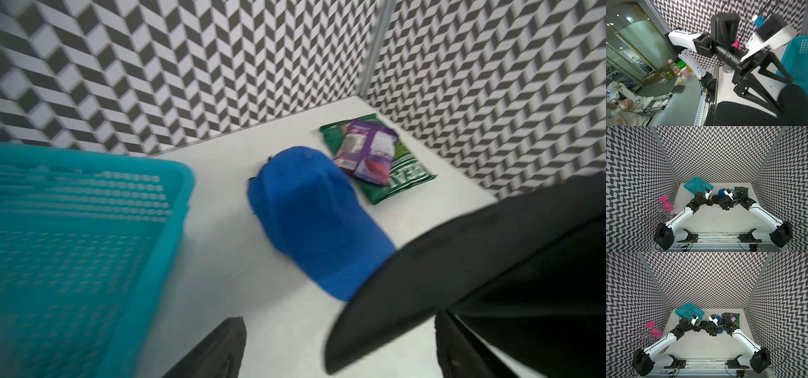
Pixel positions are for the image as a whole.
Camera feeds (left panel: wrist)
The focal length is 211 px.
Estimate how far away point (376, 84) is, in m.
0.711
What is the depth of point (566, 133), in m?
0.449
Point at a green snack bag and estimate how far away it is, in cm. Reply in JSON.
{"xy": [404, 177], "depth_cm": 46.5}
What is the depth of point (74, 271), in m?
0.275
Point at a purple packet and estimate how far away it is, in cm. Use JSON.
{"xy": [368, 153], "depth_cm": 47.3}
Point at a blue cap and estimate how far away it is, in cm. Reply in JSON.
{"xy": [311, 216], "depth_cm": 33.5}
